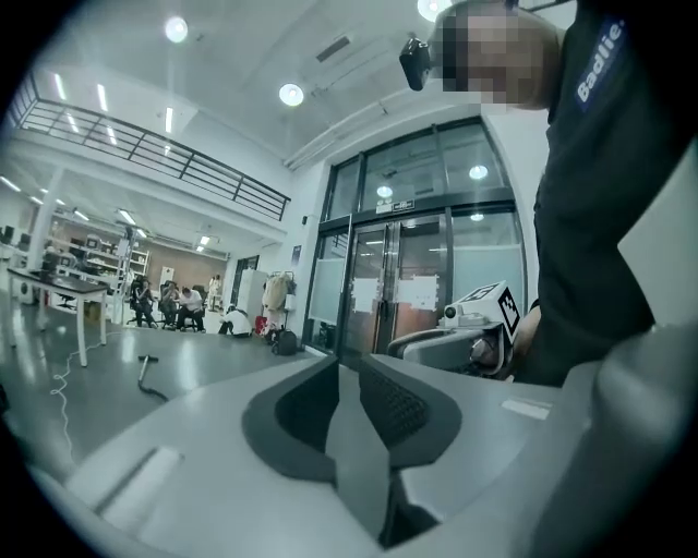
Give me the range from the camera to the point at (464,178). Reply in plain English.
The camera is separated from the point at (464,178) by 2.10 meters.
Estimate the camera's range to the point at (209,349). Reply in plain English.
From the viewpoint of this photo, the point at (209,349) is 2.11 meters away.
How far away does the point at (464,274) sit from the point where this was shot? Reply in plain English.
The depth of the point at (464,274) is 1.86 meters.
